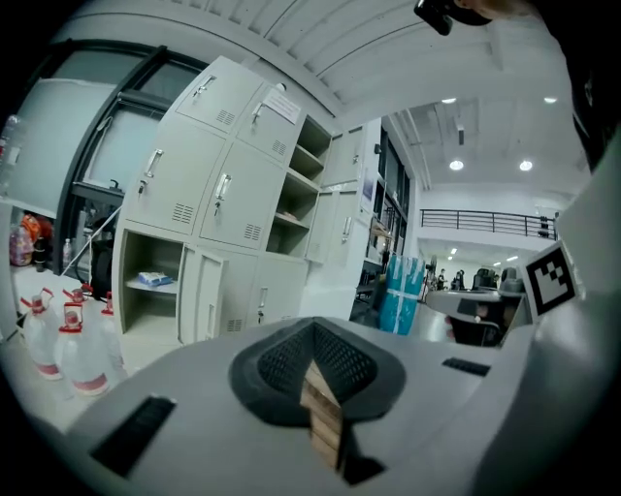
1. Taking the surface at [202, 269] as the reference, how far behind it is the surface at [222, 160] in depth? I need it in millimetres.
83 mm
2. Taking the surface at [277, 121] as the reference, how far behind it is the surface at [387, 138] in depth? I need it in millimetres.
2747 mm
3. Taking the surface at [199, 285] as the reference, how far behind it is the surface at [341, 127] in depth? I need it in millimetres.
1181 mm
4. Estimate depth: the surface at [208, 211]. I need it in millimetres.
489 mm
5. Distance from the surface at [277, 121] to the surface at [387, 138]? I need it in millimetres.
4401 mm
